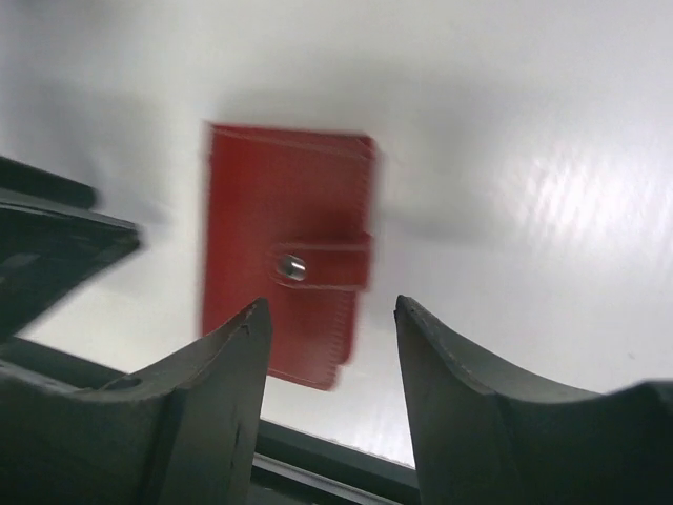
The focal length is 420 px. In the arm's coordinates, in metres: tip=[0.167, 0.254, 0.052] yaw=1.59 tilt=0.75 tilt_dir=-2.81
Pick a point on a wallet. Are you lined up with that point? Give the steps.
Wallet: at (284, 258)
Where the gripper would land if lowered straight down: (356, 282)
Error right in the image ≈ -0.031 m
Error up in the image ≈ 0.010 m
Image right, in the arm's axes = (cos(yaw), sin(yaw)) = (cos(1.59), sin(1.59)) = (-0.019, 1.000)
Image up, in the arm's axes = (-sin(yaw), cos(yaw)) = (-1.000, -0.019)
Move = error right × image right + error up × image up = -0.031 × (-0.019, 1.000) + 0.010 × (-1.000, -0.019) = (-0.009, -0.031) m
New position = tip + move = (0.167, 0.254) + (-0.009, -0.031) = (0.158, 0.223) m
Distance to move = √((-0.009)² + (-0.031)²) = 0.032 m
Lined up (within 0.02 m)? 0.032 ≥ 0.02, so no
